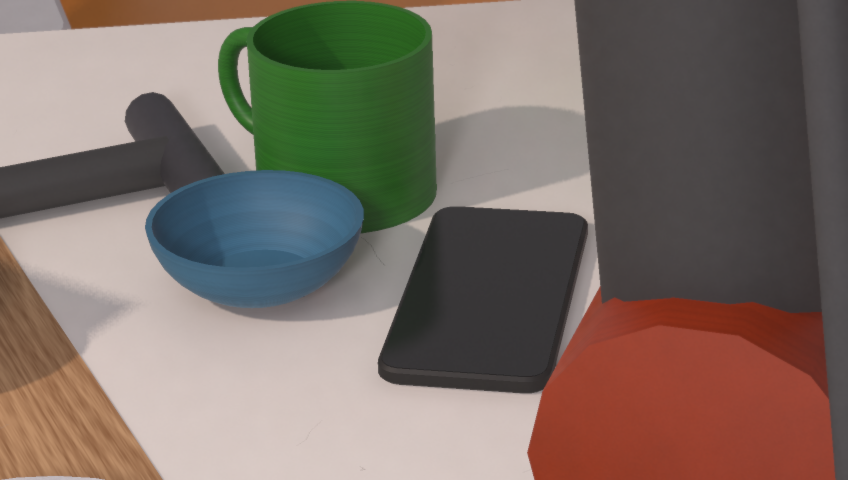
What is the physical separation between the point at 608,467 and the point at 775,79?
0.12m

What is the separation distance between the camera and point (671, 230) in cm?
60.0

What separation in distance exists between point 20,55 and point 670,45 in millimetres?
745

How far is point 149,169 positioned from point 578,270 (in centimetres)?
22.3

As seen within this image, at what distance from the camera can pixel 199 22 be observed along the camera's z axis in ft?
4.24

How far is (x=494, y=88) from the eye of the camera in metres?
1.20

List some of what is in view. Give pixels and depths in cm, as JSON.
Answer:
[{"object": "mug", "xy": [342, 109], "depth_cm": 102.1}, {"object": "bowl", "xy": [255, 235], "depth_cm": 103.6}]

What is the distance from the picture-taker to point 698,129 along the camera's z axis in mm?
584

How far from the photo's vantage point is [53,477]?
2.770 feet

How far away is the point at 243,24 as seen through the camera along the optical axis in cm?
128.9

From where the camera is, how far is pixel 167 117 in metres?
1.11

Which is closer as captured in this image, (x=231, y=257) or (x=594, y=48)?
(x=594, y=48)

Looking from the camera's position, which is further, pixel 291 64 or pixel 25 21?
pixel 25 21

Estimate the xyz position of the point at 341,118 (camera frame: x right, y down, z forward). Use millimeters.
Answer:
(-38, -56, 1023)

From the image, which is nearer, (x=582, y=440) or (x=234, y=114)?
(x=582, y=440)

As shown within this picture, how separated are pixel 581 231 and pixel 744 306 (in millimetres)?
427

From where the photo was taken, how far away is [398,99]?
1.03m

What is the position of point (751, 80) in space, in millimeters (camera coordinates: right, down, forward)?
(86, -42, 577)
